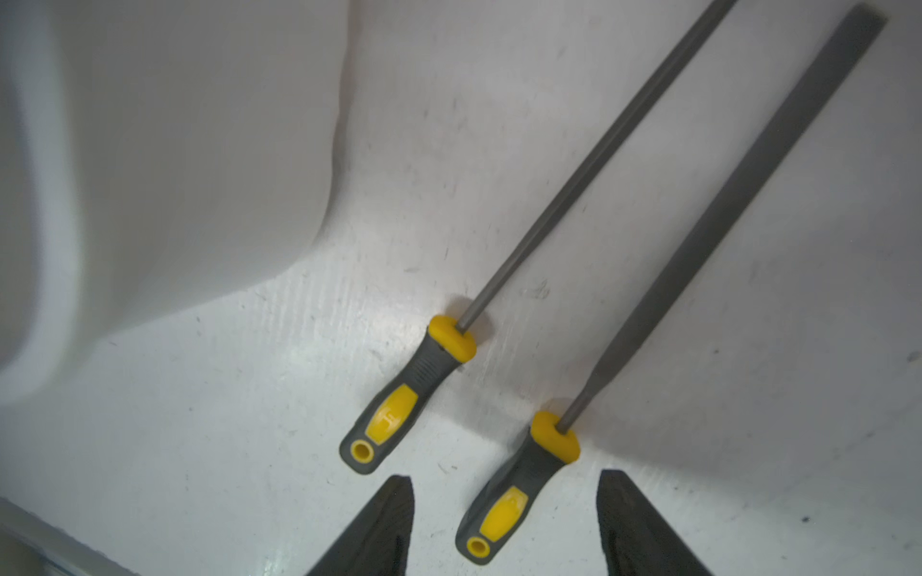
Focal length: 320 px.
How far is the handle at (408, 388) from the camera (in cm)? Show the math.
Real span ≈ 5.6 cm
Edges: (345, 461), (458, 331)
Apparent span = √((458 - 345)² + (461 - 331)²) = 172 px
Depth = focal length × real span / apparent span = 320 × 5.6 / 172 = 10.4 cm
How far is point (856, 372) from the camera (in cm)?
8.3
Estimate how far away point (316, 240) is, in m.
0.107
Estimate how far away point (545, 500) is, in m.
0.112
